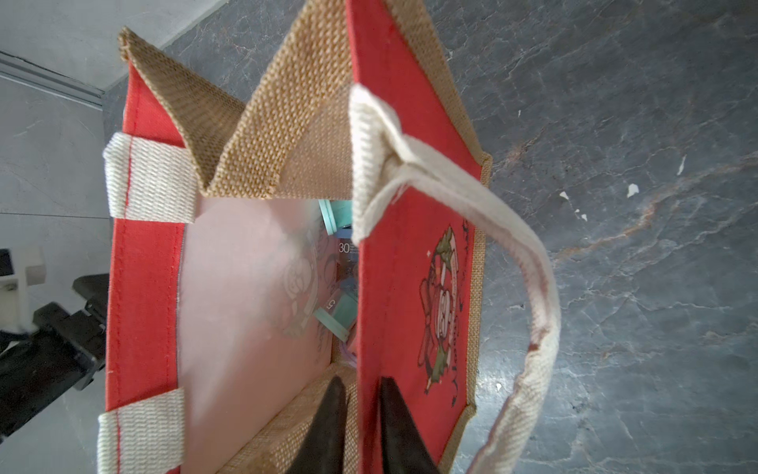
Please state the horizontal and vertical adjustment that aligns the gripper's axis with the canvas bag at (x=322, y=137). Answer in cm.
Left by 1.8 centimeters, up by 7.4 centimeters.

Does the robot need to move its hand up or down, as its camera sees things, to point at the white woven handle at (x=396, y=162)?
Up.

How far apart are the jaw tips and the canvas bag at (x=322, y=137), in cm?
8.8 centimeters.

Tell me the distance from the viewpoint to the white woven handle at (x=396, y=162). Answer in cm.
6.7 centimeters.

